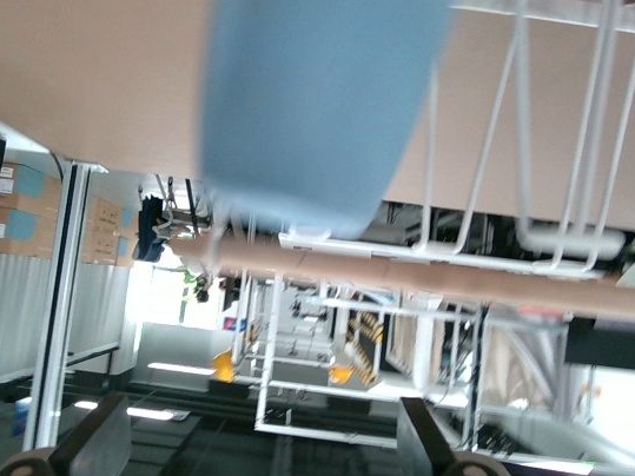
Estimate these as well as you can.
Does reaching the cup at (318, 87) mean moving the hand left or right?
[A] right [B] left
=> A
